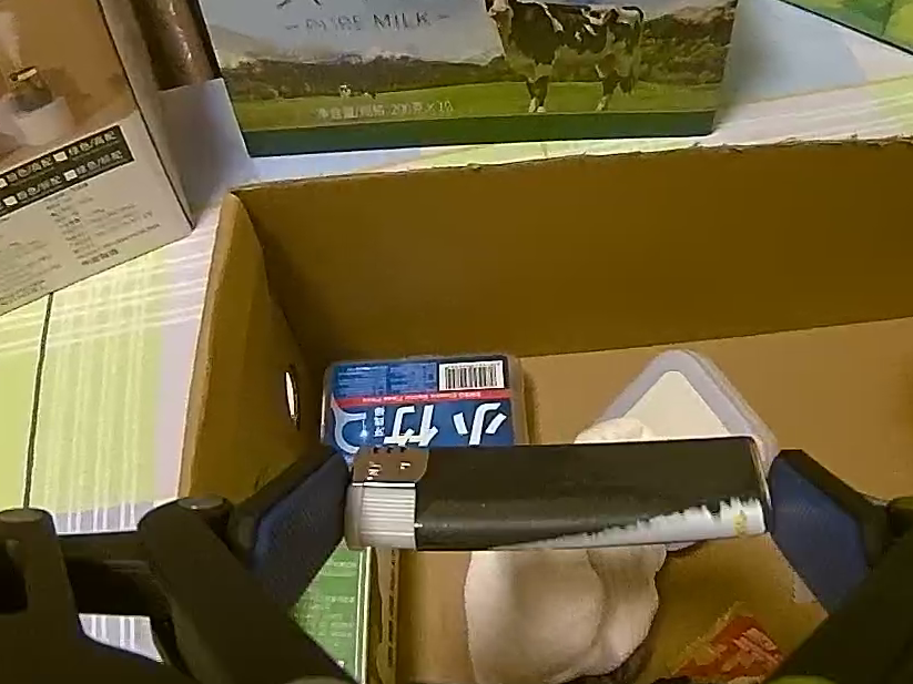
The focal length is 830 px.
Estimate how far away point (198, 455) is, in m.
0.211
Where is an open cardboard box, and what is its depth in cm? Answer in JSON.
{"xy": [627, 244], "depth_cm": 31.8}
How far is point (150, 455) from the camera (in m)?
0.342
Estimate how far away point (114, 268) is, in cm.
40.3
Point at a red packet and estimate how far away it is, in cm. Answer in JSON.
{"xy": [743, 654], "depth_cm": 29.1}
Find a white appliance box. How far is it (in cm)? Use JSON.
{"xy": [6, 111], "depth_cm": 30.4}
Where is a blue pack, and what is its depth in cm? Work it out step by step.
Pixel: (422, 405)
Opposite edges: (321, 411), (518, 400)
Apparent size = sqrt((518 - 321)^2 + (411 - 400)^2) = 197 px
True size ≈ 8.1 cm
Distance = focal length * true size / apparent size = 830 * 8.1 / 197 = 34.1 cm
